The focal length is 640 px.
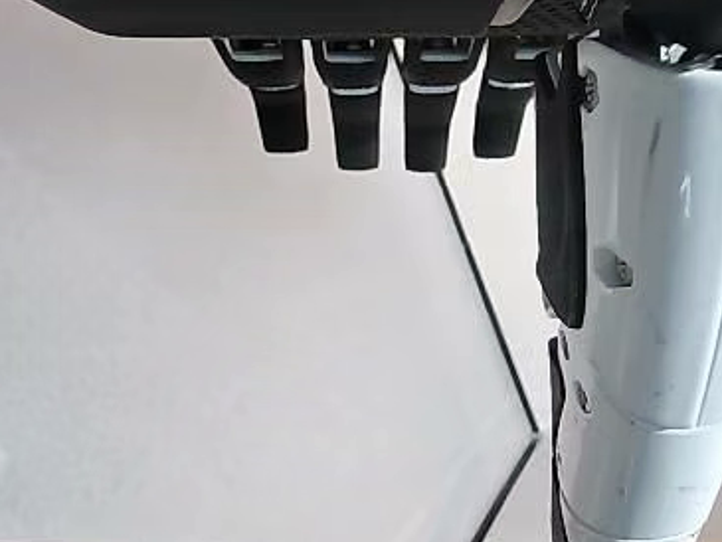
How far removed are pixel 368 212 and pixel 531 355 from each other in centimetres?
61.3

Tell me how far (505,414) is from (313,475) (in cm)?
73.5

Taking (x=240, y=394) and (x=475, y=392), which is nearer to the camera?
(x=240, y=394)

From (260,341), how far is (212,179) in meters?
0.255

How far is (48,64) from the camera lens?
2.592 ft

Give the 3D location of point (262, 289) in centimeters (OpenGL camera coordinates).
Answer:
(-15.0, -2.8, -99.1)

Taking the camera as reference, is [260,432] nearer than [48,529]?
No

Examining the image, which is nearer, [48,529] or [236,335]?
[48,529]

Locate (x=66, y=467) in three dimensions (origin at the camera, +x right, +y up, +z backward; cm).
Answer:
(-29.5, -19.6, -68.1)

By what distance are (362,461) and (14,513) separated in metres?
0.555

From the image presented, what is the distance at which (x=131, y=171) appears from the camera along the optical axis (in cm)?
85.0

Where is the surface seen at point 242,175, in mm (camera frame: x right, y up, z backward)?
(-190, 156, -1030)

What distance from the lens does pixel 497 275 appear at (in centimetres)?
160.4

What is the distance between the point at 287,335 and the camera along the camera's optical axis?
3.311 feet

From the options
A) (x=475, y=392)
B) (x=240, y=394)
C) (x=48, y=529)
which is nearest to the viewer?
(x=48, y=529)

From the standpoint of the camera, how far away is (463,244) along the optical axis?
5.460 ft

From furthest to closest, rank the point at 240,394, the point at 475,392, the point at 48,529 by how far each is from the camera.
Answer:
the point at 475,392, the point at 240,394, the point at 48,529

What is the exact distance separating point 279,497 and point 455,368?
2.057ft

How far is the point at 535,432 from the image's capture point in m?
1.677

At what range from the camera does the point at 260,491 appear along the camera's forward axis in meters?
0.879

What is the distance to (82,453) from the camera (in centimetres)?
69.8

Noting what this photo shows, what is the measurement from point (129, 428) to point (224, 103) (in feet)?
1.763

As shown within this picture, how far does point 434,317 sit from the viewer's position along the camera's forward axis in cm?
141.8
